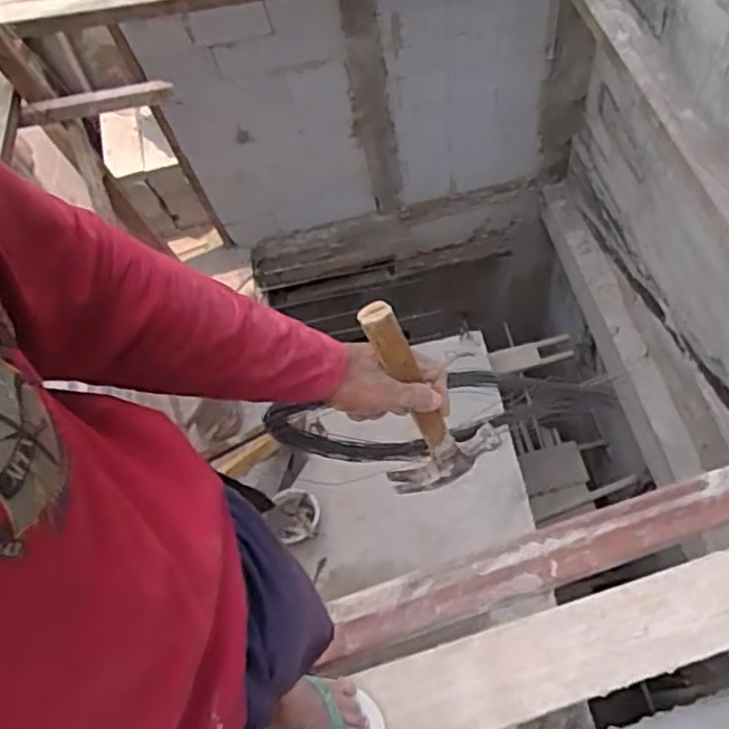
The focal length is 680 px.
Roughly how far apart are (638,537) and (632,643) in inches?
7.66

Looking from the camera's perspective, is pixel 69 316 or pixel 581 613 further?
pixel 581 613

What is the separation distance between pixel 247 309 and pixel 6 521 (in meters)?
0.32

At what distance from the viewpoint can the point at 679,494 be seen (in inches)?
53.59

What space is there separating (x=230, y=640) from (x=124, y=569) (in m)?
0.16

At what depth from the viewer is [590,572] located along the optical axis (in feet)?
4.36

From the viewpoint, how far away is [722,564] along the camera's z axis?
50.65 inches

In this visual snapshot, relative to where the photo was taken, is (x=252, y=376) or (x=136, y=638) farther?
(x=252, y=376)

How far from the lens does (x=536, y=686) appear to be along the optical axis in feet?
4.11

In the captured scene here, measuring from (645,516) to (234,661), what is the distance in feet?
3.63

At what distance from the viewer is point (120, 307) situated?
44.3 cm

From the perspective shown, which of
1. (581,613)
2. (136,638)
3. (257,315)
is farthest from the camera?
(581,613)

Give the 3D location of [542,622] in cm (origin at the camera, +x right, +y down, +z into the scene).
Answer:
(34.0, 47.2, 132.1)

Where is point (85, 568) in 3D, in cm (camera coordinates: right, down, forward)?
(-10.1, 7.3, 29.0)

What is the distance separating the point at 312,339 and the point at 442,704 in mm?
917

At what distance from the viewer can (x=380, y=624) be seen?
1.35m

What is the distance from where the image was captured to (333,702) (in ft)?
4.18

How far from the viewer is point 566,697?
1.24m

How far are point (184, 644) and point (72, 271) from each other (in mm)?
210

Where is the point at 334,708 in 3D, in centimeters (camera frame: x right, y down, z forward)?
(-3.7, 56.6, 127.2)

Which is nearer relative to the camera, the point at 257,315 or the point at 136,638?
the point at 136,638

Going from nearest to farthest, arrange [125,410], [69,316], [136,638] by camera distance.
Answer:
[136,638] → [69,316] → [125,410]

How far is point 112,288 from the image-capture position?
0.44m
